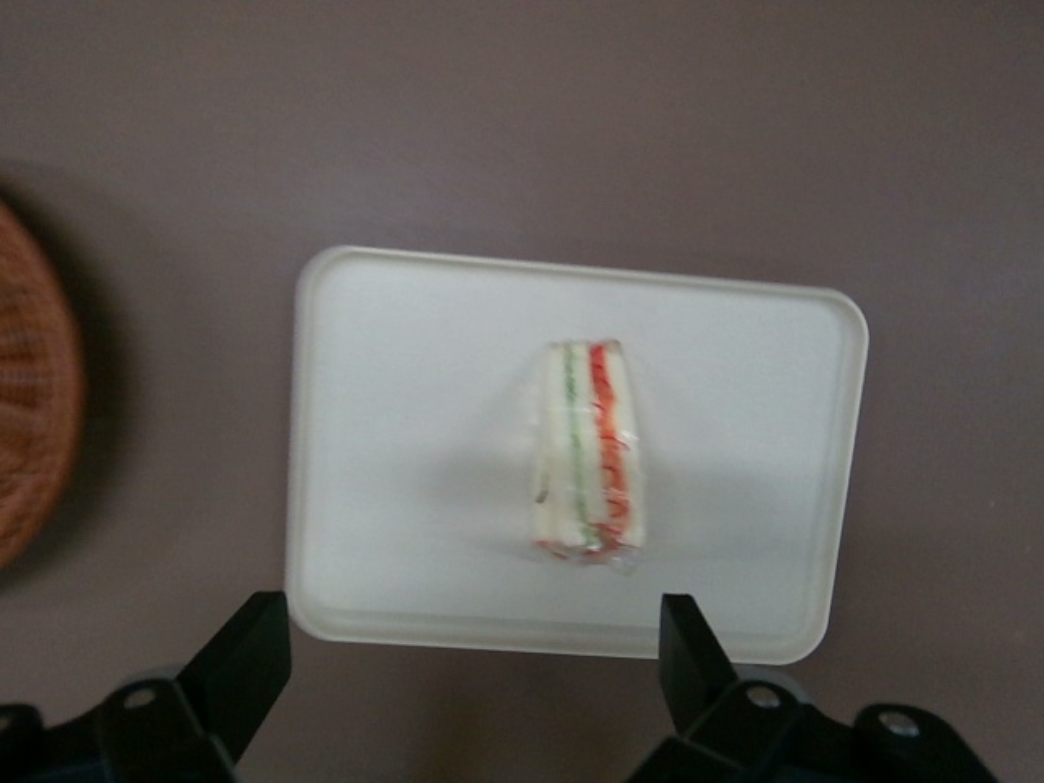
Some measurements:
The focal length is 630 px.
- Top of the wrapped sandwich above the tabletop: 0.9 inches.
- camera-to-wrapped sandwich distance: 16.3 inches.
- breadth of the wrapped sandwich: 2.5 inches.
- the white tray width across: 10.5 inches.
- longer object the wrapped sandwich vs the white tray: The white tray.
